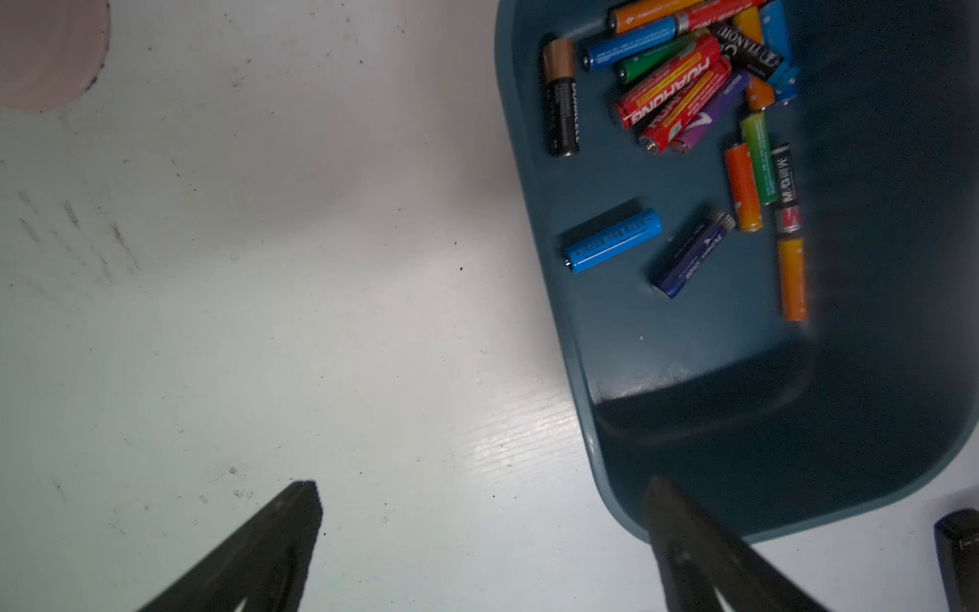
Alignment to the many colour-wrapped batteries located at column 686, row 95, two components please: lateral and vertical. 9.6cm right, 9.7cm up.
In order to align with the dark teal-blue plastic storage box located at column 689, row 371, should the arm translate left or right? Right.
How far away along the pointing direction is the dark teal-blue plastic storage box located at column 689, row 371 from the gripper fingertips? 10.2cm.
find the forward offset of the many colour-wrapped batteries located at column 686, row 95 from the fingertips along the approach axis 12.6cm.
